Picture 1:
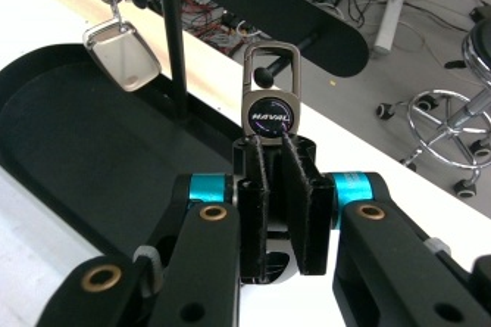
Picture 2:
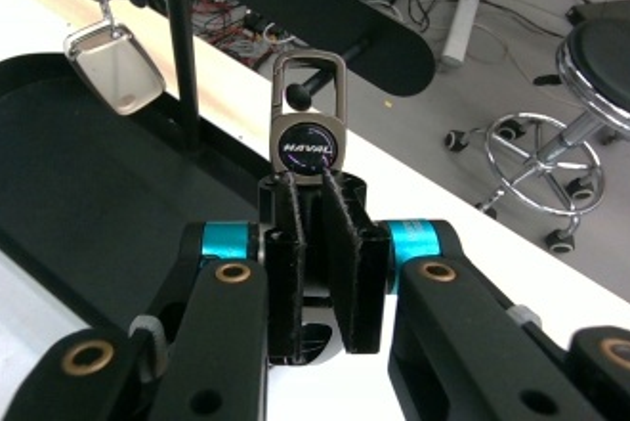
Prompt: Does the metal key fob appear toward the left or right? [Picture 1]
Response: left

